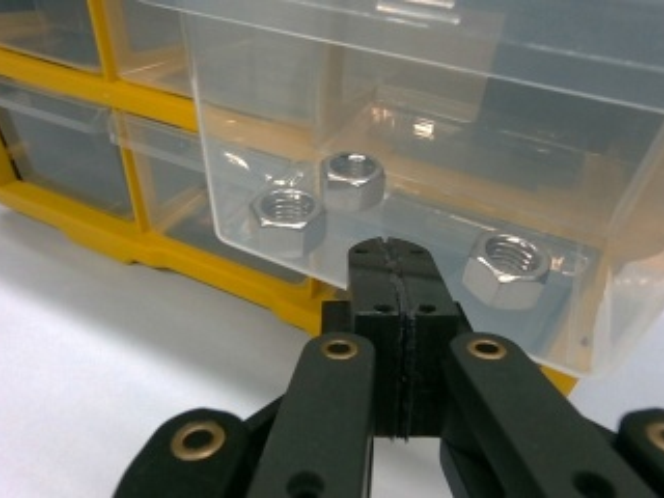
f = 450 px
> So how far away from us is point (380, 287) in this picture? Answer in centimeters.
Roughly 9.2 centimeters.
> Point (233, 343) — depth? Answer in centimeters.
25.5 centimeters, roughly.
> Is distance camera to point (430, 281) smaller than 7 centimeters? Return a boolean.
false
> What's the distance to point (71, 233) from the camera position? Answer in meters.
Around 0.308 meters.
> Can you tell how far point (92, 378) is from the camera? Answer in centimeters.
It's about 23.1 centimeters away.
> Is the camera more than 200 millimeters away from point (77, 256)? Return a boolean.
true
